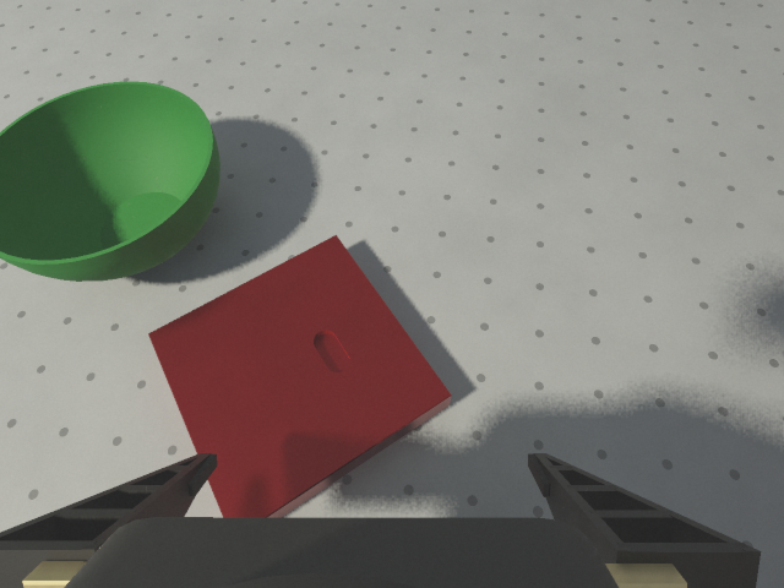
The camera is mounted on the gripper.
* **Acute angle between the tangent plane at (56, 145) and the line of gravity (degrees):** 21
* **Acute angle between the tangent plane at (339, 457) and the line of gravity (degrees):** 89
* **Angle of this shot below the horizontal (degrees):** 61
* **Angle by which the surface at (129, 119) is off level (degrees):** 68
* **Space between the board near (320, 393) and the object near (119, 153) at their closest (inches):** 1
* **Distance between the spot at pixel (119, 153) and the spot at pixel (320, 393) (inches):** 7
